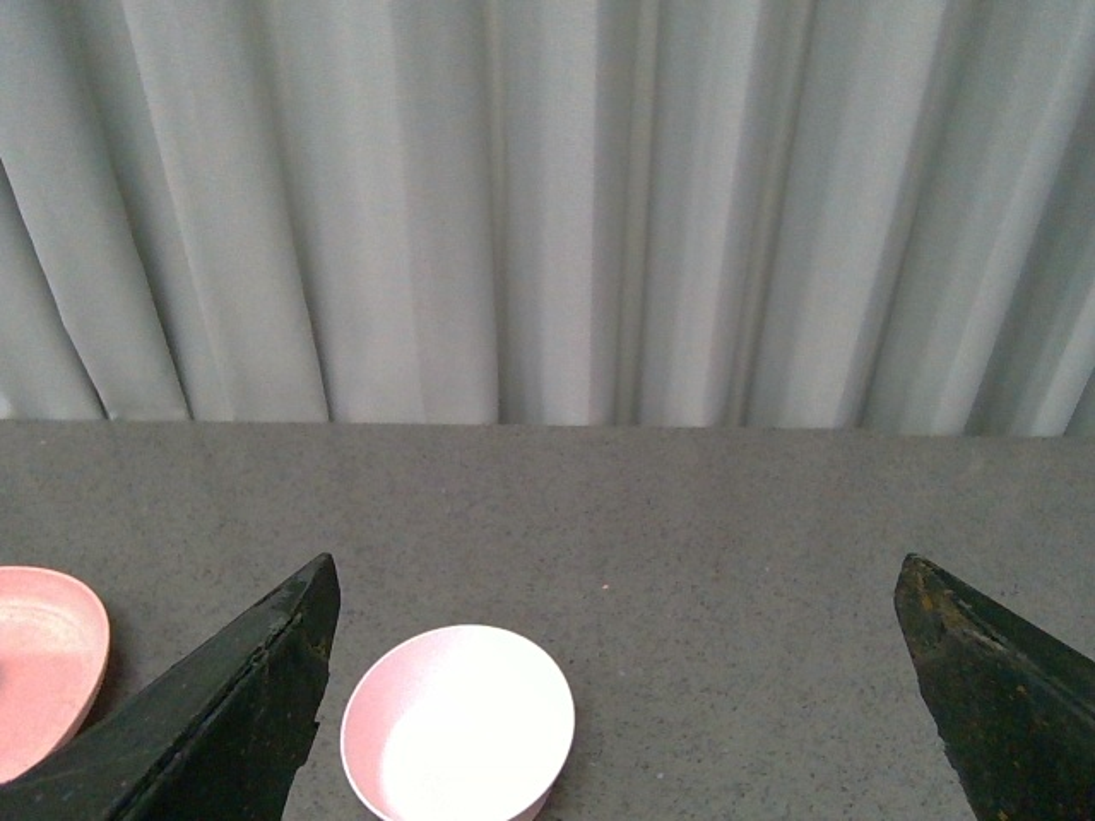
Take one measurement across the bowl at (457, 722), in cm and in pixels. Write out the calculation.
Real span ≈ 12.4 cm
Opposite edges: (343, 722), (574, 722)
Span in pixels = 574 - 343 = 231 px
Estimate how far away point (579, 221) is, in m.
0.60
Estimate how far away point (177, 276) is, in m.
0.63
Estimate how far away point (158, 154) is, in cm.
57.0
